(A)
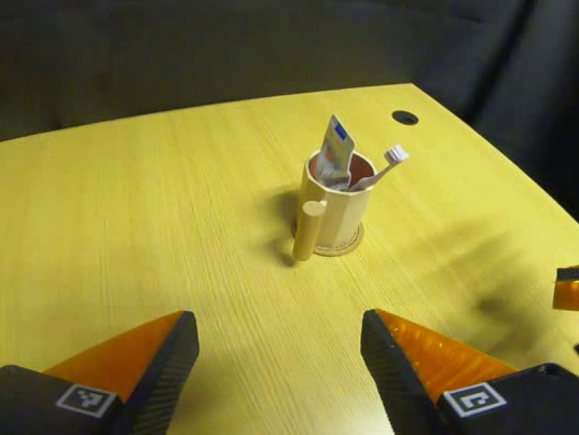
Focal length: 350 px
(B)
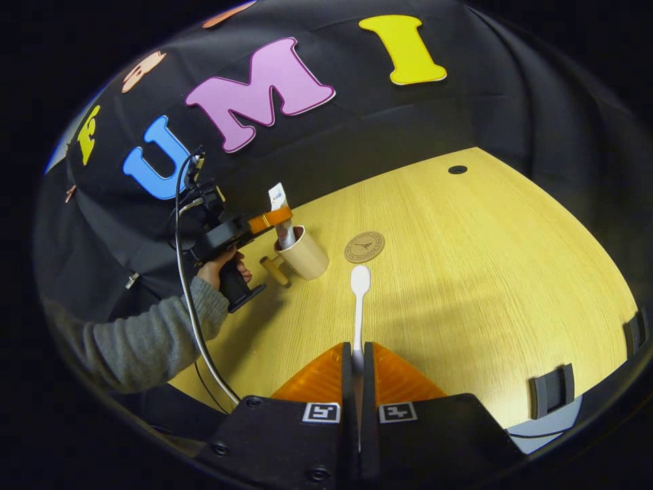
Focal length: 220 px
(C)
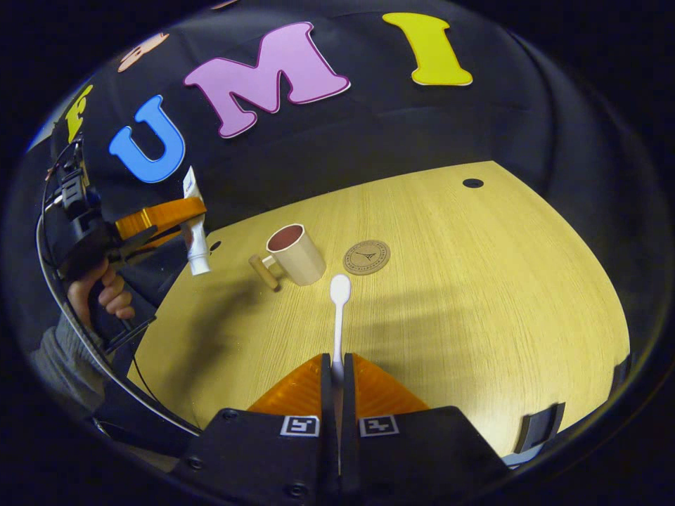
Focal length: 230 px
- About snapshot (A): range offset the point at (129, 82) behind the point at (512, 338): 15.1 centimetres
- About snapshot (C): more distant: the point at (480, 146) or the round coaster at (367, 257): the point at (480, 146)
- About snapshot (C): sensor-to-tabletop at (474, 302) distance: 26.4 centimetres
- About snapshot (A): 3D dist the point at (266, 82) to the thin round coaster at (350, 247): 37.6 centimetres
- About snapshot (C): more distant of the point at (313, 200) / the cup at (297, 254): the point at (313, 200)
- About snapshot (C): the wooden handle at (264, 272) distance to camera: 37.6 centimetres
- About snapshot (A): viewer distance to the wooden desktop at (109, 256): 35.8 centimetres
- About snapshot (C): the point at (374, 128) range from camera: 50.2 centimetres
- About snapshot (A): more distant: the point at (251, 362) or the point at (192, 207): the point at (192, 207)
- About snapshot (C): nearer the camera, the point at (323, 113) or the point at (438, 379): the point at (438, 379)
